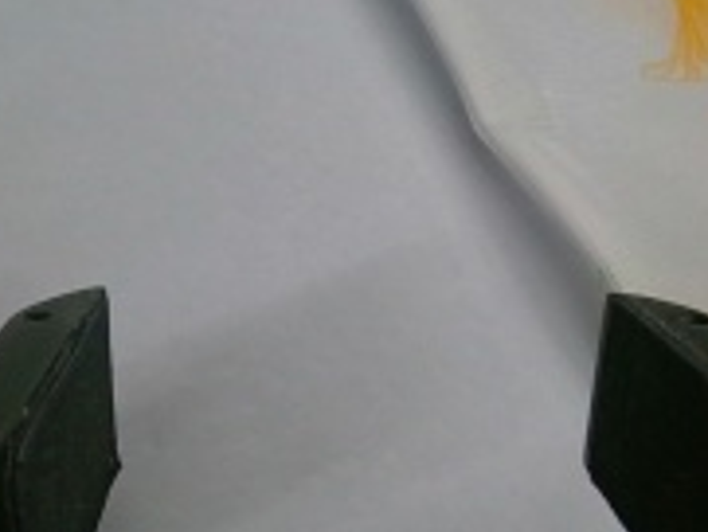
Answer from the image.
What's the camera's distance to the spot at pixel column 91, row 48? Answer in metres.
about 0.154 m
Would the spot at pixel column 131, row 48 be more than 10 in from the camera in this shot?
no
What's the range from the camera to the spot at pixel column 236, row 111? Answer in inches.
about 6.2 in
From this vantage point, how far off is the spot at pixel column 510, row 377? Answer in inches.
about 6.1 in
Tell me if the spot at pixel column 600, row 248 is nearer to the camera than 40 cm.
yes
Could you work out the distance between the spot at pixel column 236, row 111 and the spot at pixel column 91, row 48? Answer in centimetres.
about 2.8 cm
